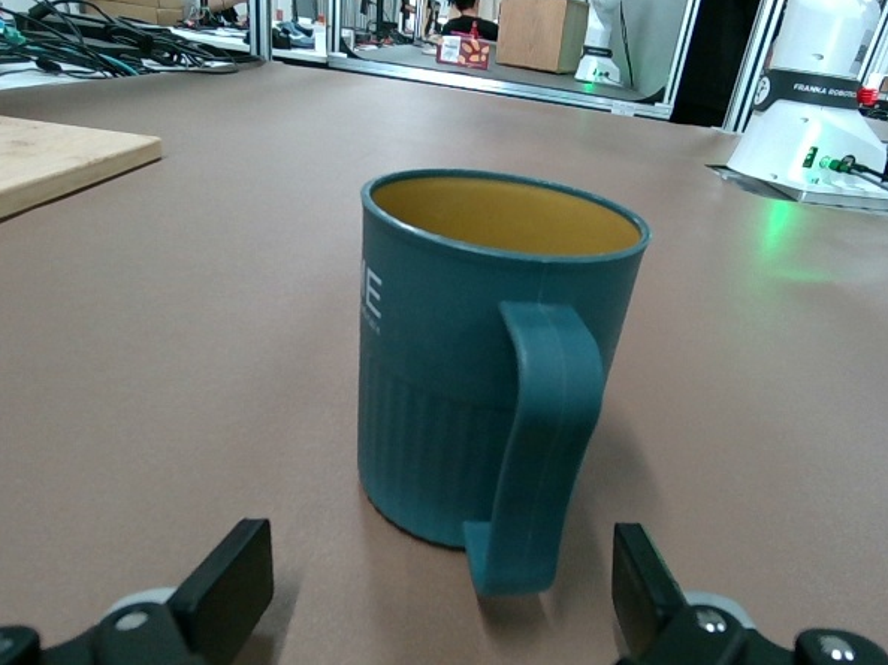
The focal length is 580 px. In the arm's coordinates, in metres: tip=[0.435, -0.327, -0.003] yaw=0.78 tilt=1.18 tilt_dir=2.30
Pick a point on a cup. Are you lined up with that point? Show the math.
Cup: pixel (498, 277)
Going straight down, the gripper lands at: (444, 531)
Gap right in the image ≈ 0.005 m
Gap up in the image ≈ 0.001 m
Image right, in the arm's axes = (cos(yaw), sin(yaw)) = (cos(0.78), sin(0.78)) = (0.711, 0.703)
Image up, in the arm's axes = (-sin(yaw), cos(yaw)) = (-0.703, 0.711)
Move = gap right × image right + gap up × image up = 0.005 × (0.711, 0.703) + 0.001 × (-0.703, 0.711) = (0.003, 0.004) m
Goal = tip + move = (0.435, -0.327) + (0.003, 0.004) = (0.438, -0.323) m
Length of the move = √(0.003² + 0.004²) = 0.005 m
Lined up (within 0.02 m)? 0.005 < 0.02, so yes
